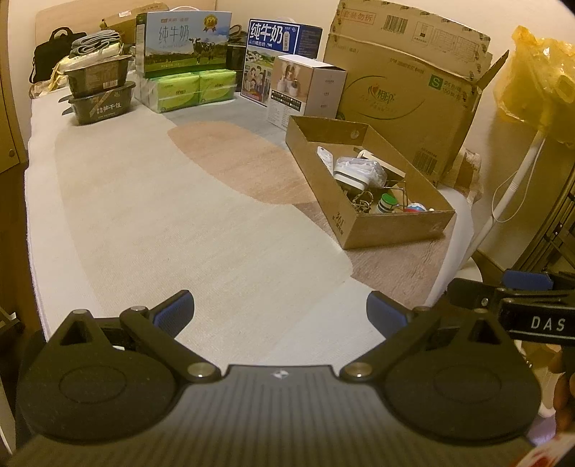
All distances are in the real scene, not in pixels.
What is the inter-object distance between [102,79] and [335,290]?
74.8cm

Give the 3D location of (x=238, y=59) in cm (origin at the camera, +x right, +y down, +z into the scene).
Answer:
(-14.5, -57.0, 77.6)

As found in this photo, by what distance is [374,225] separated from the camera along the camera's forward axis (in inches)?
13.91

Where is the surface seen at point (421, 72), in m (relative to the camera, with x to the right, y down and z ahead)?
(0.307, -0.340, 0.457)

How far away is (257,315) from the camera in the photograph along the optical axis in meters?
0.279

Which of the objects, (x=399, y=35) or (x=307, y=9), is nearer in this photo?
(x=399, y=35)

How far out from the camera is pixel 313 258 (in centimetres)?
35.4

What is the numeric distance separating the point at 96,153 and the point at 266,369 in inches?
23.24

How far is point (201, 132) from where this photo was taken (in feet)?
1.891

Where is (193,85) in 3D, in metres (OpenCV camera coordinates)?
(-0.248, -0.404, 0.657)

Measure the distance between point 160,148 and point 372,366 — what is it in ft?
1.836

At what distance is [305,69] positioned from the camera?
52.4 cm

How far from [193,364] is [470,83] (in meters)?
0.624

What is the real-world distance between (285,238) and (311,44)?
0.578 metres

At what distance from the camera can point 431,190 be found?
1.449 feet

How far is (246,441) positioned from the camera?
0.038 metres

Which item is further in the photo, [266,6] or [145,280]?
[266,6]

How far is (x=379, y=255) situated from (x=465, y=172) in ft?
1.896

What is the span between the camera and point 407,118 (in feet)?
1.751

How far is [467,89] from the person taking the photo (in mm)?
401

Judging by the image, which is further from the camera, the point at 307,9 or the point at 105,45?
the point at 307,9

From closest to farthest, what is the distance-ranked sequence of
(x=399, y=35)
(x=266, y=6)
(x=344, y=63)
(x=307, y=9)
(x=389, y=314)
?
(x=389, y=314)
(x=399, y=35)
(x=344, y=63)
(x=307, y=9)
(x=266, y=6)

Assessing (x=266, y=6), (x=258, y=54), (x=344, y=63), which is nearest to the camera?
(x=344, y=63)
